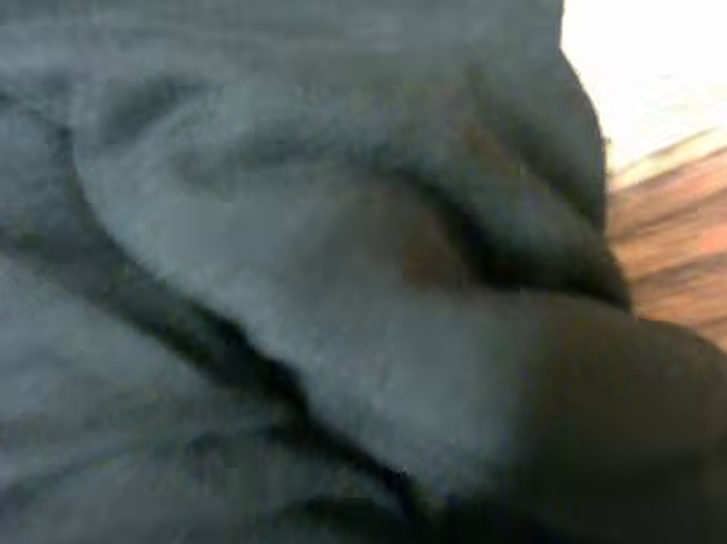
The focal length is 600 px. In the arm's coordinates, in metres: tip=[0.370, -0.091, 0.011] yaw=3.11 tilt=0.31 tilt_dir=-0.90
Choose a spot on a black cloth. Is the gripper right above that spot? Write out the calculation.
Black cloth: pixel (231, 338)
Spot straight below the gripper: (404, 493)
Offset right in the image ≈ -0.033 m
Offset up in the image ≈ 0.024 m
Image right, in the arm's axes = (cos(yaw), sin(yaw)) = (cos(3.11), sin(3.11)) = (-1.000, 0.032)
Image up, in the arm's axes = (-sin(yaw), cos(yaw)) = (-0.032, -1.000)
Move = offset right · image right + offset up · image up = -0.033 · (-1.000, 0.032) + 0.024 · (-0.032, -1.000) = (0.032, -0.025) m
Target = tip + move = (0.370, -0.091) + (0.032, -0.025) = (0.402, -0.116) m
Length of the move = √(0.032² + (-0.025)²) = 0.041 m
Lined up (within 0.02 m)? 0.041 ≥ 0.02, so no
